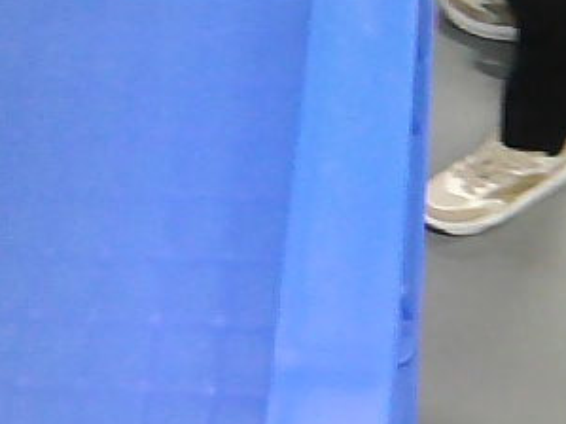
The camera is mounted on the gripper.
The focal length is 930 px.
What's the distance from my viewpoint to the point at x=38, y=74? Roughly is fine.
Maybe 13 in.
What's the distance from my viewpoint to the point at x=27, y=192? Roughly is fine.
Maybe 12 in.
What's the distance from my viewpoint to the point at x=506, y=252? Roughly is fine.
Maybe 42 in.
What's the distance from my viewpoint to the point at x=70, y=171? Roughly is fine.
Maybe 12 in.
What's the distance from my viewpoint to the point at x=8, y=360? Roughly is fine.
Maybe 11 in.
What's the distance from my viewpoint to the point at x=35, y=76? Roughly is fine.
Maybe 13 in.
